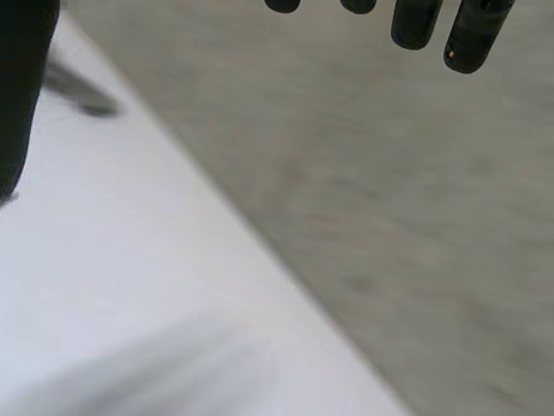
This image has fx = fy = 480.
depth of point (511, 143) - 56 centimeters.
est. distance point (232, 297) to point (433, 355) - 27 centimeters.
point (481, 200) vs point (142, 7) nearer - Point (481, 200).
point (176, 160) or point (232, 297) farther away - Point (176, 160).
point (433, 355) camera depth - 61 centimeters.
distance camera to point (203, 396) - 40 centimeters.
